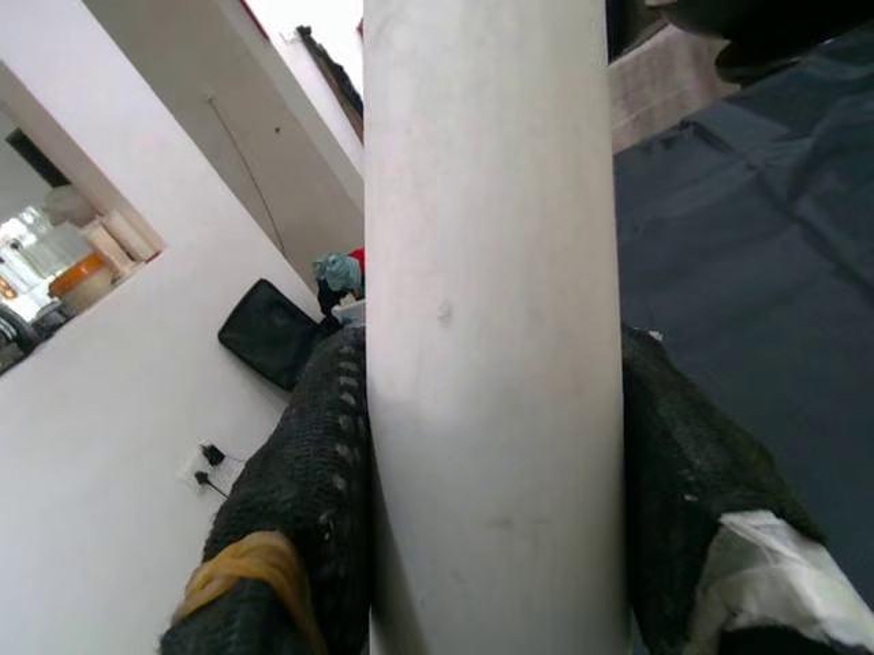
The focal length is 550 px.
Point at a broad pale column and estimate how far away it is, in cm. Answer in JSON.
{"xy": [493, 317], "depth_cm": 6.2}
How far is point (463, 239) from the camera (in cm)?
6.2
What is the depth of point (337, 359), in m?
0.078
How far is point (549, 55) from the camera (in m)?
0.063
